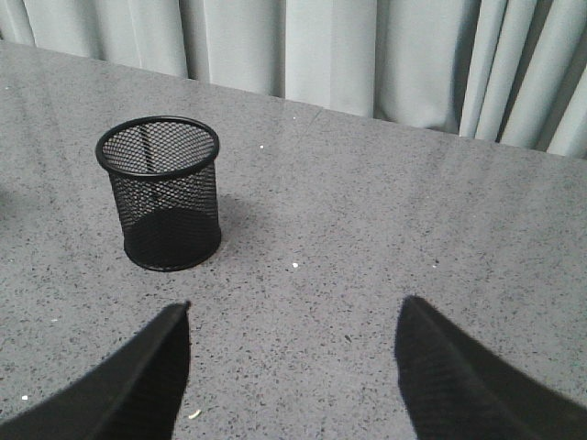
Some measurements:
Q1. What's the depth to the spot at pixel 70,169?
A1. 472 mm

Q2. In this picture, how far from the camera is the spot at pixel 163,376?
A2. 89 mm

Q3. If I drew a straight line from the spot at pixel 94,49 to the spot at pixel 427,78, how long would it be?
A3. 515 mm

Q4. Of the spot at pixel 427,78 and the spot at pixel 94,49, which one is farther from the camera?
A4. the spot at pixel 94,49

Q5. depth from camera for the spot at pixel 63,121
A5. 549 mm

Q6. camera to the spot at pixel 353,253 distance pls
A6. 397 mm

